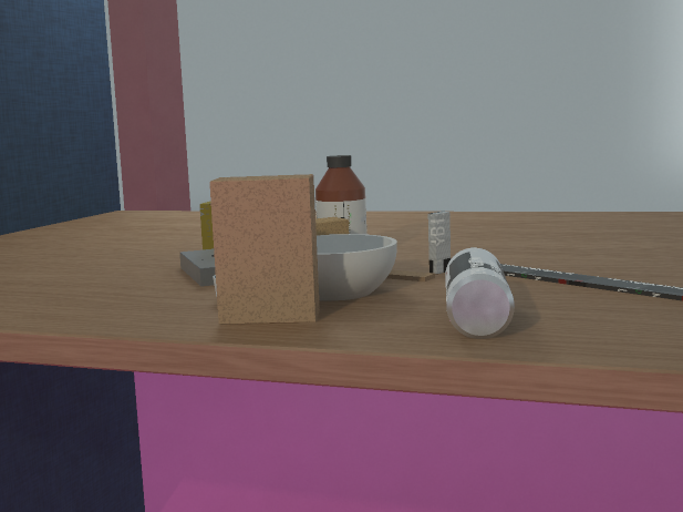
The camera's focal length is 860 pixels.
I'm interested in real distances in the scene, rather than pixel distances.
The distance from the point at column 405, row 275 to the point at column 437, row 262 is 4.6 cm.
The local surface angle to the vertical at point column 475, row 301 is 0°.
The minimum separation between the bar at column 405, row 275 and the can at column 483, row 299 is 10.6 cm.
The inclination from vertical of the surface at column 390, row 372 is 0°.
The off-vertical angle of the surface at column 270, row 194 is 0°.
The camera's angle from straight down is 80°.
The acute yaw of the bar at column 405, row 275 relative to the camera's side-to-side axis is 33°.
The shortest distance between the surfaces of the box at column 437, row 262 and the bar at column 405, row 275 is 1.7 cm.
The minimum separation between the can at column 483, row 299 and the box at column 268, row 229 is 11.5 cm.
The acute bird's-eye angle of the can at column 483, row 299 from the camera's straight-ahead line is 7°.
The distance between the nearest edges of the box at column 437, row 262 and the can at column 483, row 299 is 14.1 cm.
